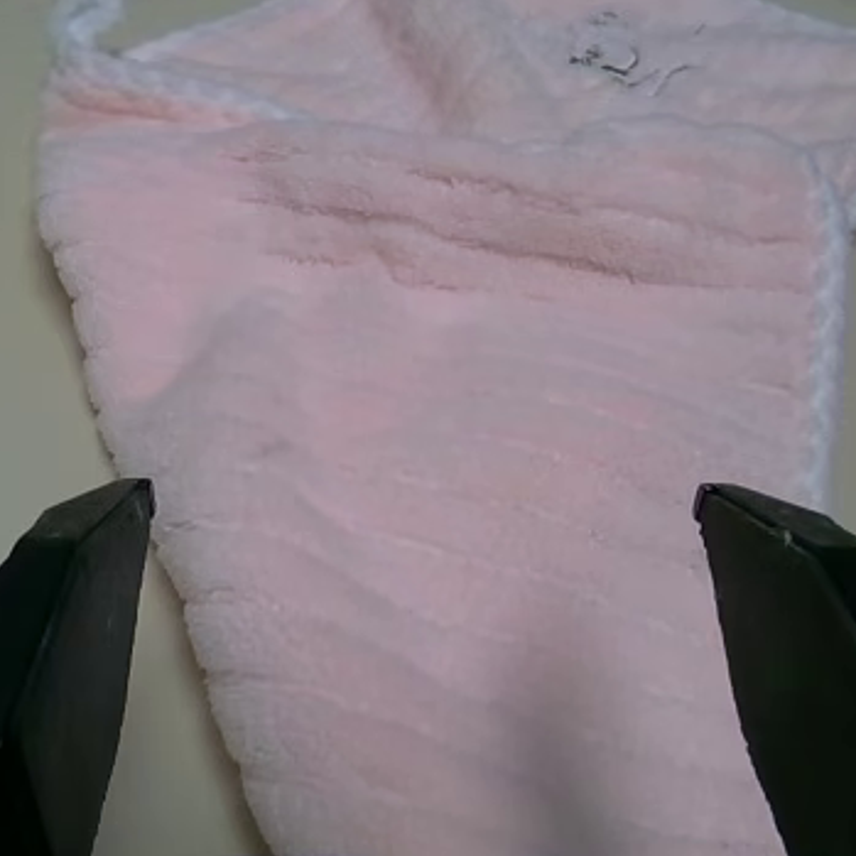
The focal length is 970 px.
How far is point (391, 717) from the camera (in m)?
0.17
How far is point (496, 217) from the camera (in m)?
0.24
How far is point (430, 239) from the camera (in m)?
0.24
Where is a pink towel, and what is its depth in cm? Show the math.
Location: (450, 246)
Edges: (73, 292), (821, 493)
Apparent size = √((821 − 73)² + (493 − 292)²) = 775 px
Actual size ≈ 17.5 cm
Distance from the camera = focal length × actual size ÷ apparent size = 970 × 17.5 ÷ 775 = 21.9 cm
